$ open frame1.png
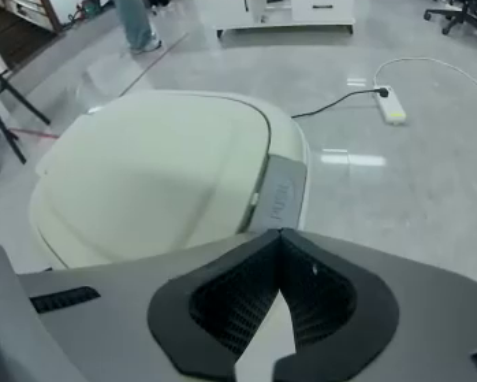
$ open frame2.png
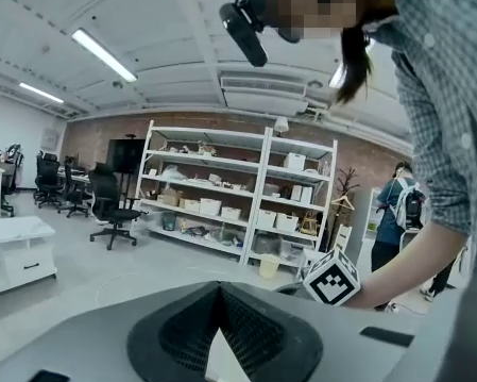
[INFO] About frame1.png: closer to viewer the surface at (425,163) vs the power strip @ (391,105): surface at (425,163)
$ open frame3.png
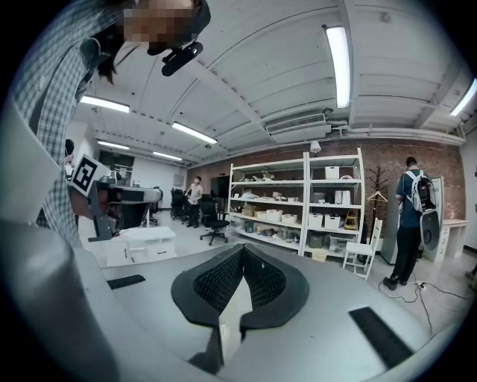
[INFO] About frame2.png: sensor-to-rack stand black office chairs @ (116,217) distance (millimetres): 1608
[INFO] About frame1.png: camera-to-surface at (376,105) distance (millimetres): 627
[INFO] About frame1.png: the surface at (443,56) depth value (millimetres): 649
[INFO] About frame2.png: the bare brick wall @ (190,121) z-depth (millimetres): 3002
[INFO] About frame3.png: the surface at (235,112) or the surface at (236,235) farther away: surface at (236,235)
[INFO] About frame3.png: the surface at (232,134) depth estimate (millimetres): 3032
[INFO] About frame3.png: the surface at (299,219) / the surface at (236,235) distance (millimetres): 1637
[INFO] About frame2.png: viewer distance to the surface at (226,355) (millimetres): 710
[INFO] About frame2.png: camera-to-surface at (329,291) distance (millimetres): 206
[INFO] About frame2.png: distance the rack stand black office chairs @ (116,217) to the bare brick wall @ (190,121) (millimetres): 2271
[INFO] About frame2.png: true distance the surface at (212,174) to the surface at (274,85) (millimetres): 1678
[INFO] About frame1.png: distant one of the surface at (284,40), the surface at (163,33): surface at (163,33)
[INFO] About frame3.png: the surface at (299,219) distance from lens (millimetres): 2407
